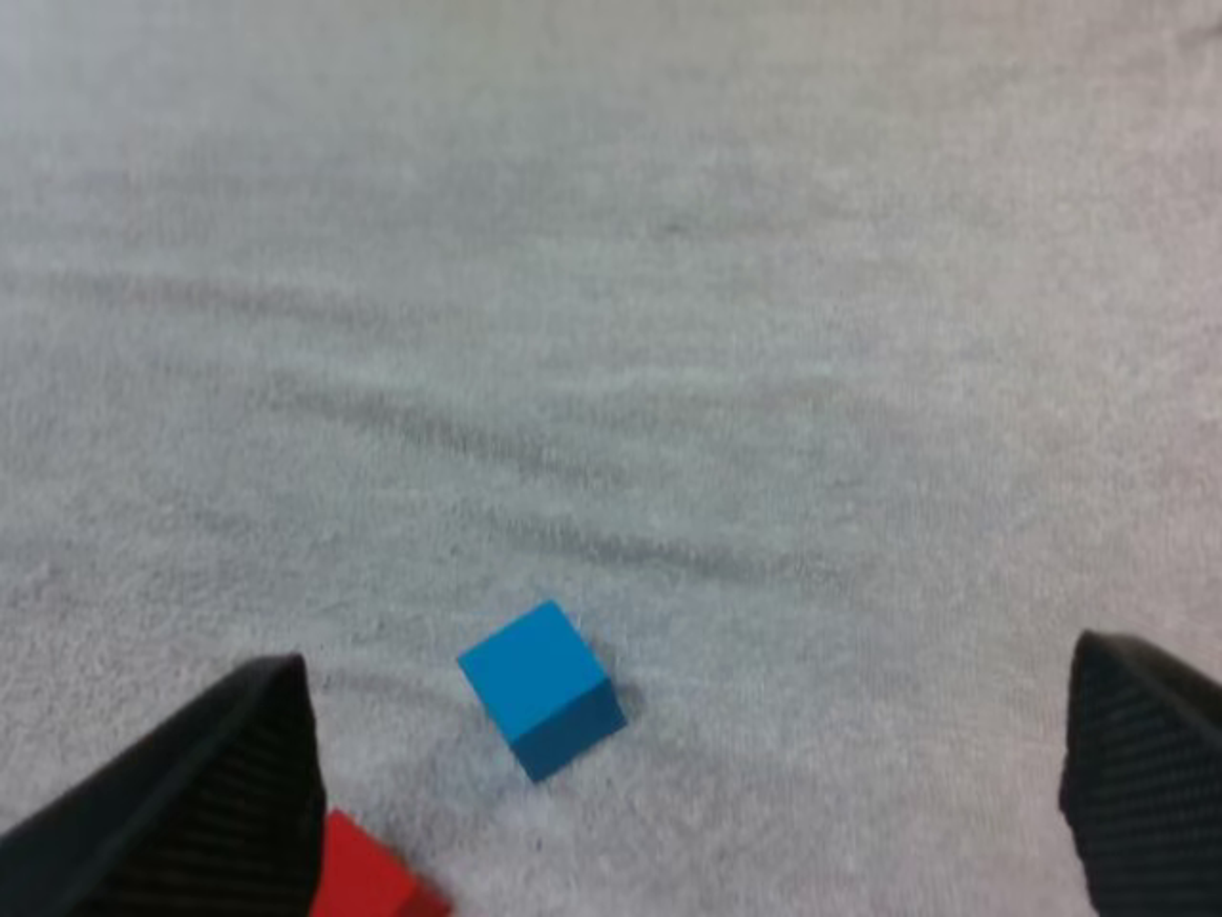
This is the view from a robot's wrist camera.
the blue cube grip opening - 36 millimeters
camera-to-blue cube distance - 370 millimeters
